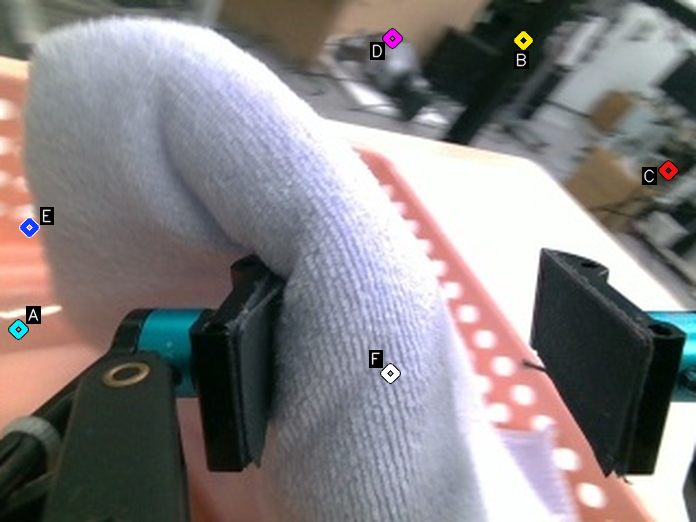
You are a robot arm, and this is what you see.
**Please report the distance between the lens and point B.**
The camera sees point B at a depth of 1.400 metres.

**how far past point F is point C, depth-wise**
The camera's distance to point C is greater than its distance to point F by 3.095 metres.

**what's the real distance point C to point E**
Between point C and point E, the distance is 3.842 metres.

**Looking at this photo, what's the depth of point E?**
The photo places point E at a depth of 0.214 metres.

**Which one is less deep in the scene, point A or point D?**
Of point D and point A, the one nearer the lens is point A.

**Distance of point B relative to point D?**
Measured in 3D, the distance from point D to point B is 1.312 metres.

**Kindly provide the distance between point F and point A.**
Going straight from point F to point A covers 0.188 metres.

